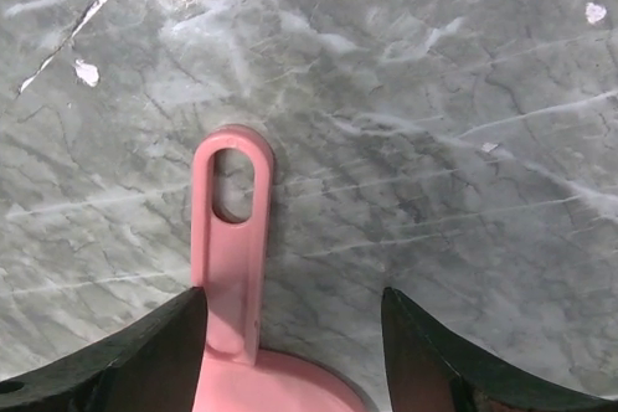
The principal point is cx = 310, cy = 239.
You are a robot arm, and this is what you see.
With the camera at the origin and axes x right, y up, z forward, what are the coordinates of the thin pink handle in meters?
(-0.025, -0.004, 0.147)
